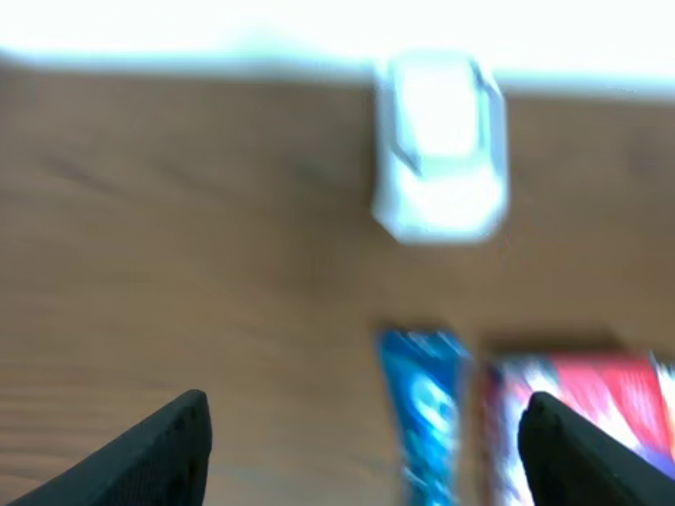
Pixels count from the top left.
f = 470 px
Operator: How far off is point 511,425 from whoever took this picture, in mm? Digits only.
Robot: 323
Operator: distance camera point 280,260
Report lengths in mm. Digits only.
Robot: 389
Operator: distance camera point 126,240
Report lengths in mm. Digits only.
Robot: 383
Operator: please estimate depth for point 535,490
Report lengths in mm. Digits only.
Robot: 86
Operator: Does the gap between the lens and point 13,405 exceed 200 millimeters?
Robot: yes
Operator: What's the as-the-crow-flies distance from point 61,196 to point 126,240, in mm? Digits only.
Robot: 66
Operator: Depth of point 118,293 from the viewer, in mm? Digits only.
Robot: 367
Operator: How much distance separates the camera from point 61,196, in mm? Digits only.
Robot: 390
